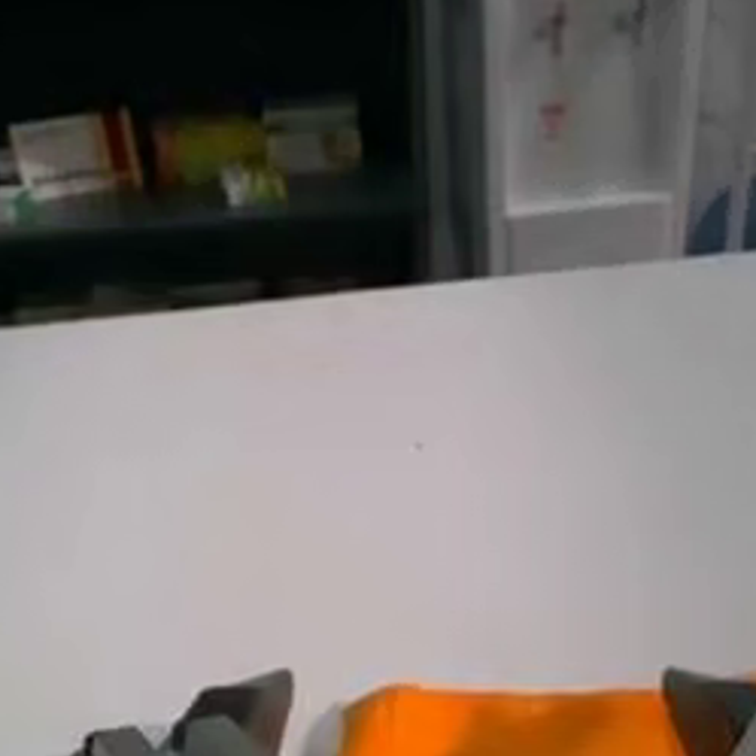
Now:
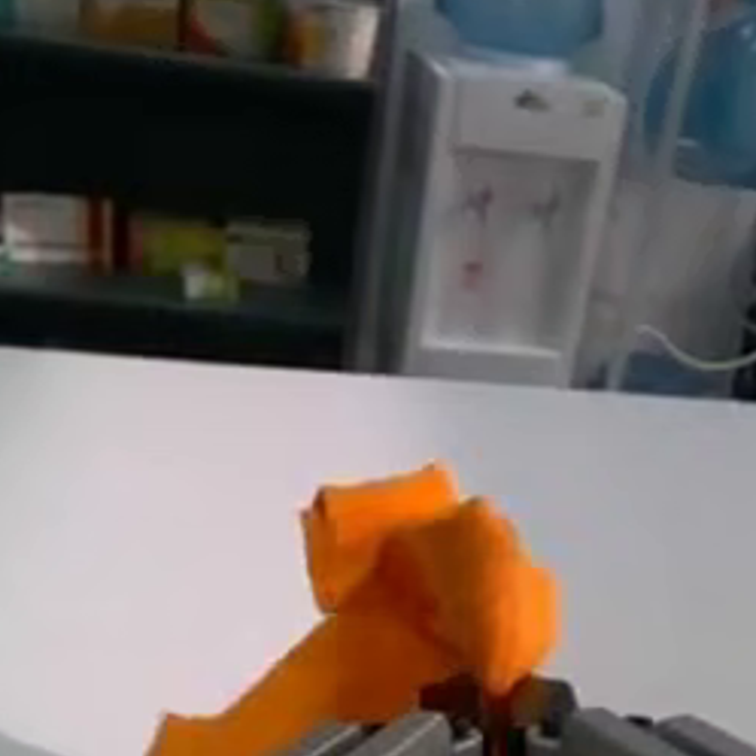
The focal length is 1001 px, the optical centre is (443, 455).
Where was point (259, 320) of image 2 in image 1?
[314, 219]
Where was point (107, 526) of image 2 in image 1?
[67, 645]
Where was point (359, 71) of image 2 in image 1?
out of view
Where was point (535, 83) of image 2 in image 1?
out of view
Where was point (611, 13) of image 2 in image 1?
out of view
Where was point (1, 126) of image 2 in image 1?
out of view
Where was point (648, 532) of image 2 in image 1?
out of view
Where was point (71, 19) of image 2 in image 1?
out of view
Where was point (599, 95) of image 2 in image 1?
out of view
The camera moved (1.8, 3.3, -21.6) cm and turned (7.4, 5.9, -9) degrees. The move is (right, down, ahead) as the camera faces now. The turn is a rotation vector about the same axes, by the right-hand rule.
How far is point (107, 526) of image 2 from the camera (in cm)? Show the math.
Same point in image 1: (67, 645)
Lens distortion: small
With the camera's turn undone = (67, 645) rotated by (-7.4, -5.9, 9) degrees = (-108, 720)
Disparity in x = -108 - 107 = -215 px
Pixels from centre = -108 - 443 = -551 px
Depth = (focal length * move right - pixels from centre * move ahead) / disparity = (1001 * 1.8 - (-551) * (-21.6)) / (-215) = (1801.8 - 11901.6) / (-215) = -10099.8 / (-215) = 47.0 cm
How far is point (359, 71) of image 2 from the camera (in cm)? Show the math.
Same point in image 1: out of view, so can't triangulate
Depth ~ 152.6 cm
